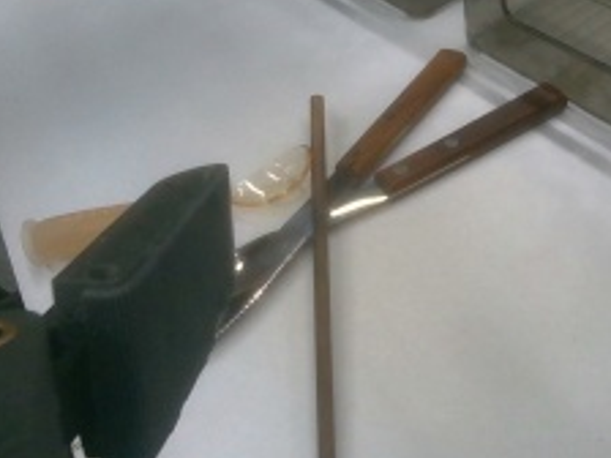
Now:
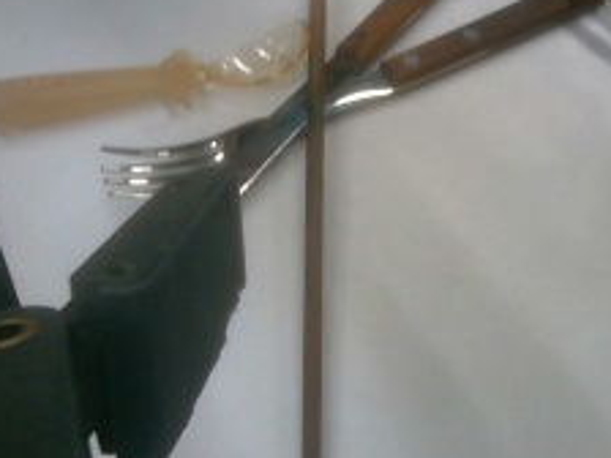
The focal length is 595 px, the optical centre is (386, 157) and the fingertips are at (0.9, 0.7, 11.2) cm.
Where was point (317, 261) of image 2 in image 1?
[327, 354]
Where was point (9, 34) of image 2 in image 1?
[55, 179]
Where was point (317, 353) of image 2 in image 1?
[331, 437]
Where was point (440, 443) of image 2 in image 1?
out of view
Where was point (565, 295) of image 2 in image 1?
[558, 364]
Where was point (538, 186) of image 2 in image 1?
[524, 268]
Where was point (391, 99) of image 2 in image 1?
[386, 205]
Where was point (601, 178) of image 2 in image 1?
[580, 255]
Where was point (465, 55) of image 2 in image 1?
[448, 162]
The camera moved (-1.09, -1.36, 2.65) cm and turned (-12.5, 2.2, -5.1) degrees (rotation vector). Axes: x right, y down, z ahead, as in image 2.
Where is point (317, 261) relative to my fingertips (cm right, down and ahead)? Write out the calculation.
Same point in image 1: (327, 354)
Lens distortion: small
With the camera's turn undone = (327, 354) rotated by (12.5, -2.2, 5.1) degrees = (296, 212)
Shift in y = 212 − 261 = -49 px
Pixels from centre = 212 − 157 = 55 px
Depth = (focal length × move down − pixels from centre × move ahead) ÷ shift = (595 × (-1.36) − 55 × 2.65) ÷ (-49) = (-809.2 − 145.75) ÷ (-49) = -954.95 ÷ (-49) = 19.5 cm
Right of the camera = (x − centre x) × depth ÷ focal length = (317 − 386) × 19.5 ÷ 595 = -2.3 cm
Down from the camera = (y − centre y) × depth ÷ focal length = (261 − 157) × 19.5 ÷ 595 = 3.4 cm
Offset = (right, down, depth) − fingertips = (-2.3, 3.4, 19.5) − (0.9, 0.7, 11.2) = (-3.2, 2.7, 8.3) cm
Is that point where the fingertips would close? no
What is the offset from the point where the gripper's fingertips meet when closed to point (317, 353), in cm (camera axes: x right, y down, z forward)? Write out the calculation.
Same point in image 1: (331, 437)
Lens distortion: small
With the camera's turn undone = (331, 437) rotated by (12.5, -2.2, 5.1) degrees = (295, 286)
Shift in y = 286 − 353 = -67 px
Pixels from centre = 286 − 157 = 129 px
Depth = (focal length × move down − pixels from centre × move ahead) ÷ shift = (595 × (-1.36) − 129 × 2.65) ÷ (-67) = (-809.2 − 341.85) ÷ (-67) = -1151.05 ÷ (-67) = 17.2 cm
Right of the camera = (x − centre x) × depth ÷ focal length = (317 − 386) × 17.2 ÷ 595 = -2.0 cm
Down from the camera = (y − centre y) × depth ÷ focal length = (353 − 157) × 17.2 ÷ 595 = 5.7 cm
Offset = (right, down, depth) − fingertips = (-2.0, 5.7, 17.2) − (0.9, 0.7, 11.2) = (-2.9, 5.0, 6.0) cm
Is that point where the fingertips would close? no
